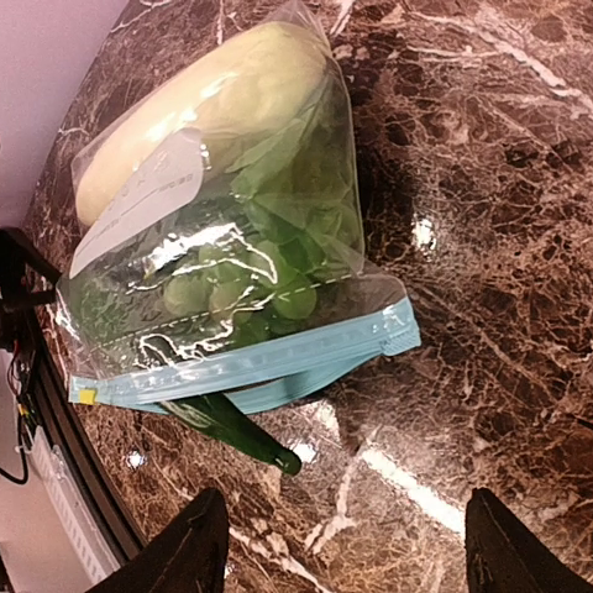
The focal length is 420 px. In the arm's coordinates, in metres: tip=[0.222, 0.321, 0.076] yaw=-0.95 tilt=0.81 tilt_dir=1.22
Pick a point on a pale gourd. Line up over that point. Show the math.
Pale gourd: pixel (253, 83)
Going straight down, the gripper lands at: (437, 463)
Gap right in the image ≈ -0.048 m
Gap up in the image ≈ 0.148 m
Image right, in the arm's axes = (cos(yaw), sin(yaw)) = (cos(-0.95), sin(-0.95)) = (0.582, -0.813)
Image up, in the arm's axes = (-sin(yaw), cos(yaw)) = (0.813, 0.582)
Move = gap right × image right + gap up × image up = -0.048 × (0.582, -0.813) + 0.148 × (0.813, 0.582) = (0.092, 0.125) m
New position = tip + move = (0.222, 0.321) + (0.092, 0.125) = (0.314, 0.446) m
Distance to move = √(0.092² + 0.125²) = 0.155 m
Already lined up (within 0.02 m)? 0.155 ≥ 0.02, so no
